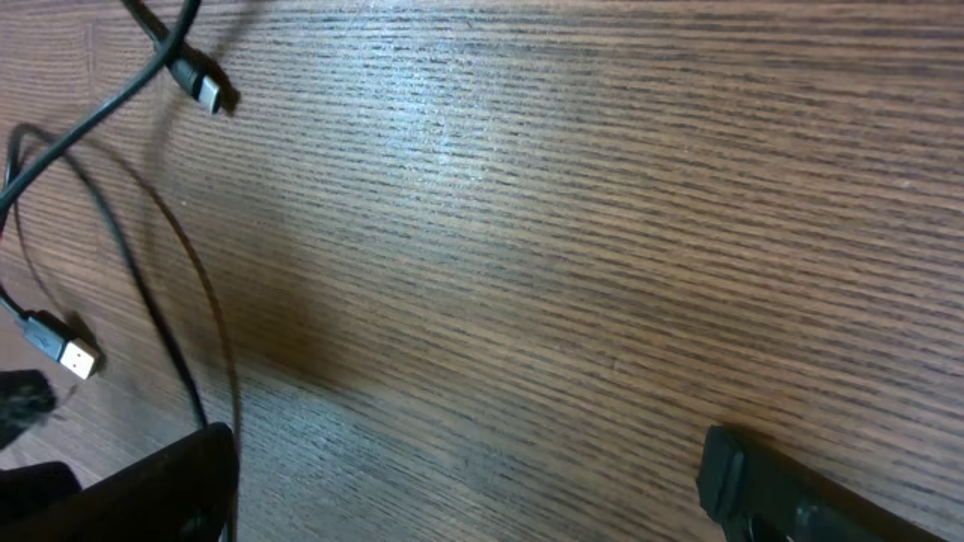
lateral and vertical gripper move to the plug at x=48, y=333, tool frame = 0.167 metres to the left; 0.029 metres down.
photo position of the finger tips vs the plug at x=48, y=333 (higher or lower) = Lower.
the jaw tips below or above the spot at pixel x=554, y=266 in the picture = Below.
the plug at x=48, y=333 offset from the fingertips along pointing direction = 0.087 metres.
